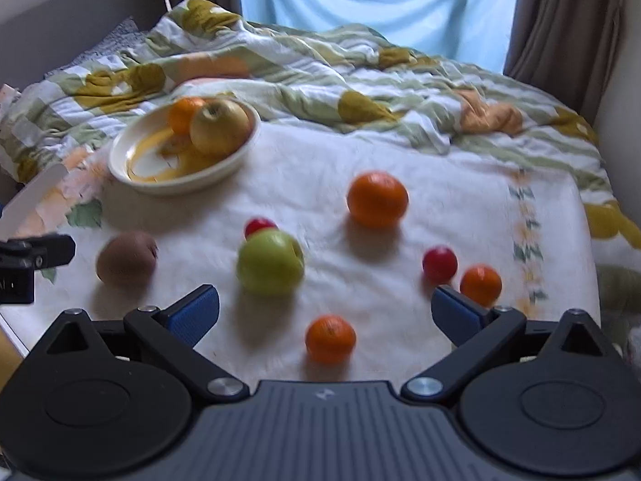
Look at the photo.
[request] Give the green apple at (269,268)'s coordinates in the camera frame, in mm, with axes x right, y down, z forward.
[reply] (-38, 44, 239)
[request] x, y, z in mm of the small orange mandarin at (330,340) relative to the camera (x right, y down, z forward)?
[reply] (5, 89, 215)
